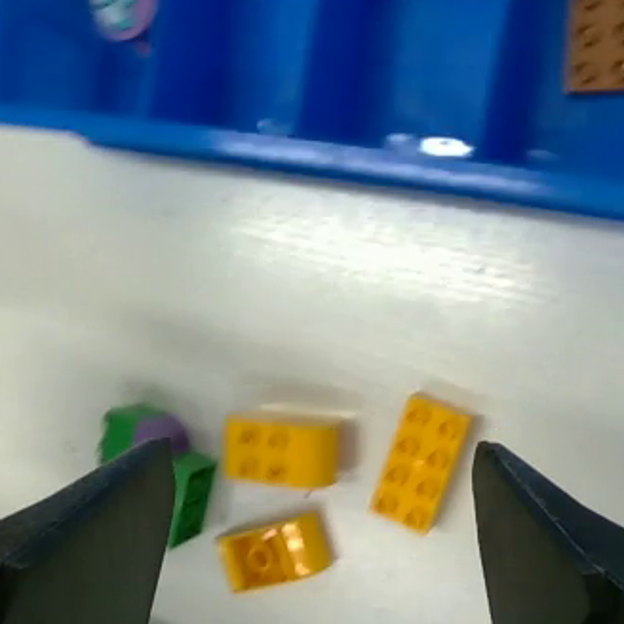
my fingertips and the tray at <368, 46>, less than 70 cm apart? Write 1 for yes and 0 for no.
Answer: 1
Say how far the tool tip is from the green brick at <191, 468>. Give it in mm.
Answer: That's about 273 mm.
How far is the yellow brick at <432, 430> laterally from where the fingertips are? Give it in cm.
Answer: About 4.5 cm right, I think.
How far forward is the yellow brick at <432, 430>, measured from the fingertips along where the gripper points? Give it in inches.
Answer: 5.0 in more.
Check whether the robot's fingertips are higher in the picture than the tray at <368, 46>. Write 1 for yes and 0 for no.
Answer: 0.
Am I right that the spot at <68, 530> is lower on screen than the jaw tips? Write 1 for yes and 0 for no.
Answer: 1.
